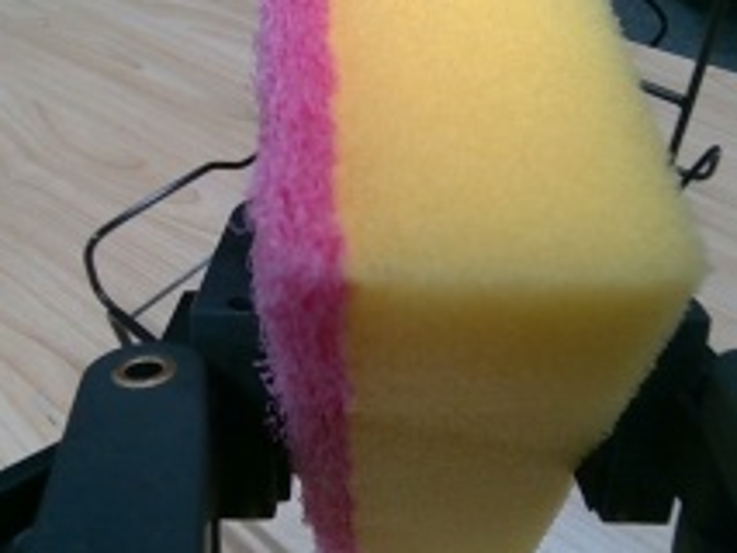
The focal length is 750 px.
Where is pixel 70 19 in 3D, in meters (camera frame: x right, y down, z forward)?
(-0.196, -0.170, 0.480)

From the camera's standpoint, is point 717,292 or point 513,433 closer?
point 513,433

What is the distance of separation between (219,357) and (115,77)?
15.57 inches

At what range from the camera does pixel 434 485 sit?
7.1cm

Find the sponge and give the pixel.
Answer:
[455, 212]

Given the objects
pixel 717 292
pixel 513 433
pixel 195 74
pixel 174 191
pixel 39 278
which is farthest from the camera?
pixel 195 74

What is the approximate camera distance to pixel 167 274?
0.32 m

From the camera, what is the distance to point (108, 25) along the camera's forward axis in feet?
1.54

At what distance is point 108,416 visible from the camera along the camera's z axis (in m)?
0.07

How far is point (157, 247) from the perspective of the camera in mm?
335

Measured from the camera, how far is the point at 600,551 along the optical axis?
23.7cm

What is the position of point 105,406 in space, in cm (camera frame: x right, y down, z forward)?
(-2.4, 1.2, 6.9)

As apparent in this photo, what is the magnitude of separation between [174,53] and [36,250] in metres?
0.17

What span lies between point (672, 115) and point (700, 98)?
21mm

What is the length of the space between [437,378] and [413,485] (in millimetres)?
23

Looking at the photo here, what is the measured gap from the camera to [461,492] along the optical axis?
73mm

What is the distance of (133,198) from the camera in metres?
0.36

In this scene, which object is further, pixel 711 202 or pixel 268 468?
pixel 711 202
